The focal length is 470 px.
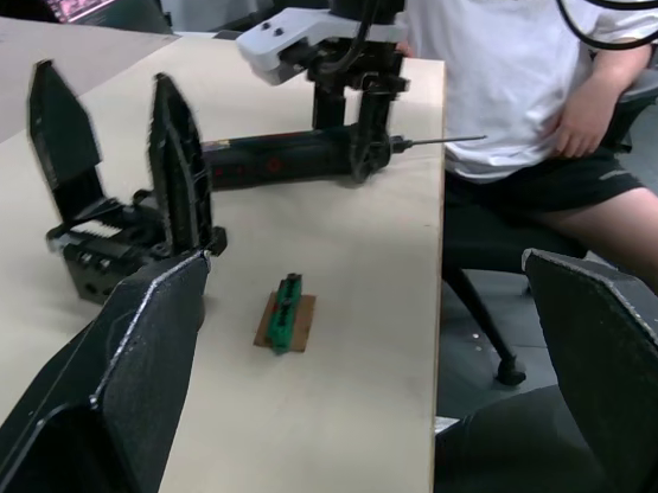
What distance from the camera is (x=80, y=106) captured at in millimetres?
214

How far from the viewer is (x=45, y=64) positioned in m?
0.20

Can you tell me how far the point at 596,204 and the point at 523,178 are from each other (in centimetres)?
13.1

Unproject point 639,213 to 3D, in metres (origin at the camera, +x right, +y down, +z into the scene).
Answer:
(0.536, -0.056, 0.794)

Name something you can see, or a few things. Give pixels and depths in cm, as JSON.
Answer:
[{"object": "seated person", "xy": [545, 72], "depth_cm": 79.7}]

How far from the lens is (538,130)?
837 mm

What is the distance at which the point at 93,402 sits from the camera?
0.06 m

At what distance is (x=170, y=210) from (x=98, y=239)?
49 mm

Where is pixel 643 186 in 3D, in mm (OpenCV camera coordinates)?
(555, -106, 812)

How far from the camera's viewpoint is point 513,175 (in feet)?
2.80

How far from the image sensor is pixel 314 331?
0.25 metres

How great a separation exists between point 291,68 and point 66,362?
27.9 centimetres

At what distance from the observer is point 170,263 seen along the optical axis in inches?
3.40

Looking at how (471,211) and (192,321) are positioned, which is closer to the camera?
(192,321)

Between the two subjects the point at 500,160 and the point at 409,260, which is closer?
the point at 409,260

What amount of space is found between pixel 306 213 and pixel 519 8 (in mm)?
642

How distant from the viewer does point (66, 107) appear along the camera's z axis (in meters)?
0.21

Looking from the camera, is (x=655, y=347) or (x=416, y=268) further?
(x=416, y=268)
